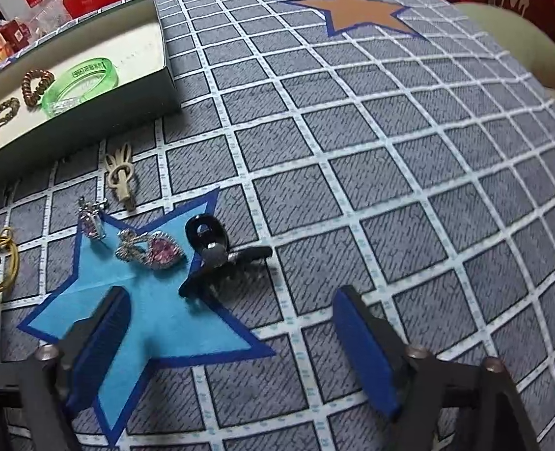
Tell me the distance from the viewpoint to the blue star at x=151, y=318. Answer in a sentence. The distance between the camera and the blue star at x=151, y=318 comes out to 12.4 cm.
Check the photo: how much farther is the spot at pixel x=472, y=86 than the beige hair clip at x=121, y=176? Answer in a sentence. From the camera, the spot at pixel x=472, y=86 is more distant than the beige hair clip at x=121, y=176 by 3.5 cm.
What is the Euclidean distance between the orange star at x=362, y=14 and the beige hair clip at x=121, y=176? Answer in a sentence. The orange star at x=362, y=14 and the beige hair clip at x=121, y=176 sit about 28.2 cm from each other.
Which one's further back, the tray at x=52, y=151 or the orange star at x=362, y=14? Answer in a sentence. Comparing how far the tray at x=52, y=151 and the orange star at x=362, y=14 are from the camera, the farther is the orange star.
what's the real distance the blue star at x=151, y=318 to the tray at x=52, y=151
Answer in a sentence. As the crow flies, the blue star at x=151, y=318 to the tray at x=52, y=151 is 14.5 cm.
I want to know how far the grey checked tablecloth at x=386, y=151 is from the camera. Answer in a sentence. The photo places the grey checked tablecloth at x=386, y=151 at a depth of 16.3 cm.
